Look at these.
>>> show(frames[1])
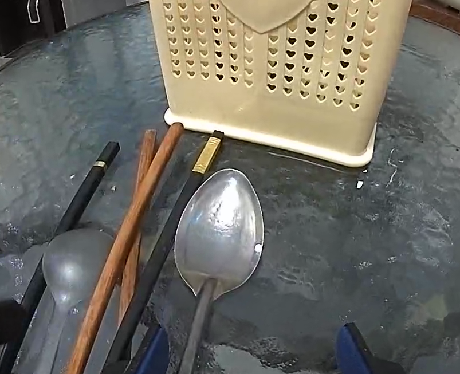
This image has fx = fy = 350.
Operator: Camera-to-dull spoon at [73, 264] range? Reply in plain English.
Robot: Roughly 0.142 m.
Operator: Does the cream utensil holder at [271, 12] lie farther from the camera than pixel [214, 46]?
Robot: No
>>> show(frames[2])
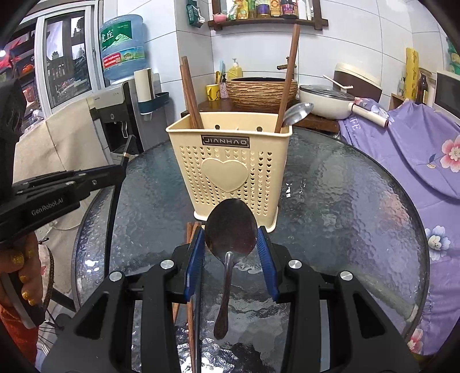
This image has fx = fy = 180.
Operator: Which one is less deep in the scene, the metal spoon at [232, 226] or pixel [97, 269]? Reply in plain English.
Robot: The metal spoon at [232, 226], I think.
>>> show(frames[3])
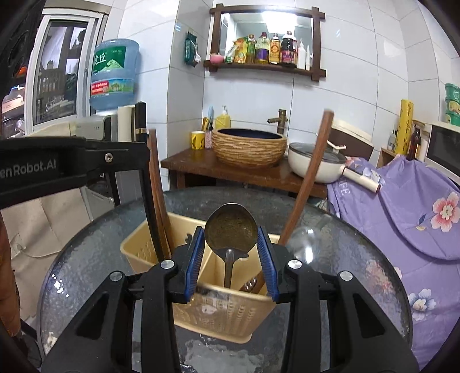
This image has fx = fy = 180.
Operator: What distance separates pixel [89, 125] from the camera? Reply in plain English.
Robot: Its depth is about 0.616 m.
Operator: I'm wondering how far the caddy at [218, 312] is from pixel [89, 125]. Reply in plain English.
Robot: roughly 0.919 m
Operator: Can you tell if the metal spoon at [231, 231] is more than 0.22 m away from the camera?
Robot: No
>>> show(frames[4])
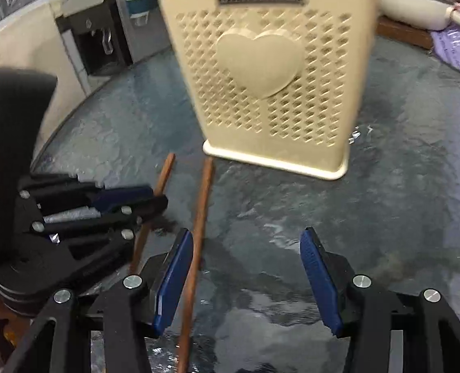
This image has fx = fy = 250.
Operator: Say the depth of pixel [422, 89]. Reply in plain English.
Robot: Depth: 0.272 m.
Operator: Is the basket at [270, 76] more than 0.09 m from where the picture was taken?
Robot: Yes
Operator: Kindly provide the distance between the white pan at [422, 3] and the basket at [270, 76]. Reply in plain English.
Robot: I'd say 0.666 m.
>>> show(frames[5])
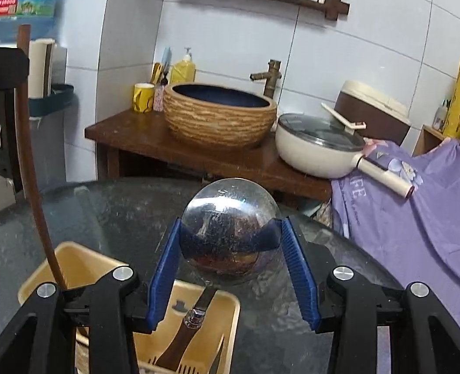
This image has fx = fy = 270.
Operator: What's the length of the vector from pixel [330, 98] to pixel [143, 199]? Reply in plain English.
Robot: 0.875 m
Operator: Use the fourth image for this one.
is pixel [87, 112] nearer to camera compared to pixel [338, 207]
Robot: No
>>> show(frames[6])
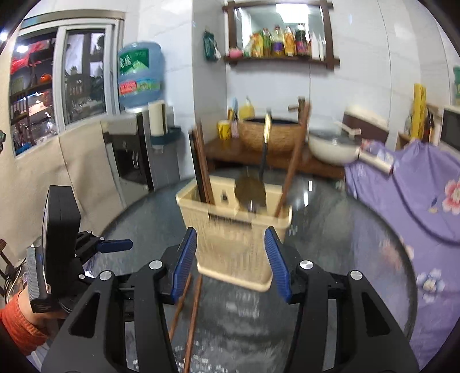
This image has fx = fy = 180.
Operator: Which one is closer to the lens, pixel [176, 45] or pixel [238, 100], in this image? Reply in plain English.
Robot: That's pixel [176, 45].
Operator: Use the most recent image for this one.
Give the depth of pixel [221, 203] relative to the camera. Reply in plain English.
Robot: Approximately 0.277 m.
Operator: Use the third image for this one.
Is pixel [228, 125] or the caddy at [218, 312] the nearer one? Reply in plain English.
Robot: The caddy at [218, 312] is closest.
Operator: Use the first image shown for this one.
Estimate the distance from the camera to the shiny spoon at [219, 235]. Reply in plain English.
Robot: It's roughly 0.139 m from the lens.
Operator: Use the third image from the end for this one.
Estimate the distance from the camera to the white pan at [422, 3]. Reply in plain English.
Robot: About 0.375 m.
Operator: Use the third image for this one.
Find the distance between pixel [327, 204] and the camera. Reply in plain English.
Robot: Approximately 0.657 m.
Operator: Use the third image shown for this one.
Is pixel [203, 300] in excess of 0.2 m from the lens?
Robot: No
